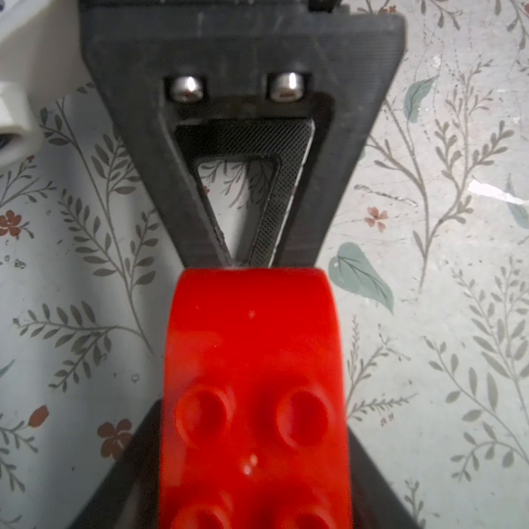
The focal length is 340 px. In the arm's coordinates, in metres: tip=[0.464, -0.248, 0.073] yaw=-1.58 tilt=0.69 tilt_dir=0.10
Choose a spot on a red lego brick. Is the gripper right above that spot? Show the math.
Red lego brick: at (255, 432)
Where the gripper would land: (238, 416)
Error right in the picture ≈ 0.006 m
Error up in the picture ≈ 0.007 m (as if seen from straight overhead; perspective puts the point's pixel below the landing spot)
Picture right, in the arm's axes = (cos(yaw), sin(yaw)) = (cos(-1.58), sin(-1.58)) = (-0.009, -1.000)
Picture up, in the arm's axes = (-sin(yaw), cos(yaw)) = (1.000, -0.009)
Move = error right × picture right + error up × picture up = 0.006 × (-0.009, -1.000) + 0.007 × (1.000, -0.009) = (0.007, -0.006) m
New position = tip + move = (0.464, -0.248) + (0.007, -0.006) = (0.471, -0.254) m
Length of the move = √(0.007² + (-0.006)²) = 0.009 m
Lined up (within 0.02 m)? 0.009 < 0.02, so yes
